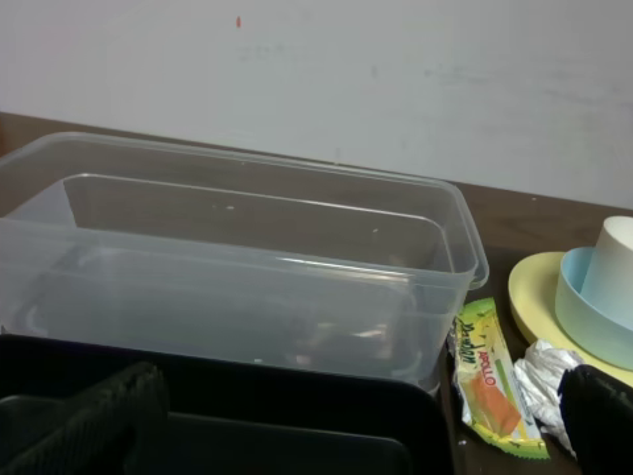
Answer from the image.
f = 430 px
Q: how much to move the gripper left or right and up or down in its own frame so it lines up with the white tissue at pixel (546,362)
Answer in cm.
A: right 12.5 and down 13.1
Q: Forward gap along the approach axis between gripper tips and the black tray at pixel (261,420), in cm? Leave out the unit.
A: 11.1
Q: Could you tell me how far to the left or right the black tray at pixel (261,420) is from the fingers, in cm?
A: left 6.1
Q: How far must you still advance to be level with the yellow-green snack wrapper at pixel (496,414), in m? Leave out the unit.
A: 0.127
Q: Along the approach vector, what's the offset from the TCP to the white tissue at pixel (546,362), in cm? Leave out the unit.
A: 15.3
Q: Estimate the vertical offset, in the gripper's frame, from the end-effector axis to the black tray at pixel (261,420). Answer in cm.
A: down 13.9
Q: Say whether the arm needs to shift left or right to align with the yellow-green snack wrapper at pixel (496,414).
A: right
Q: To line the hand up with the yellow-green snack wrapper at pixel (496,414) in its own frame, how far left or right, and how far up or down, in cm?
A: right 8.7 and down 15.2
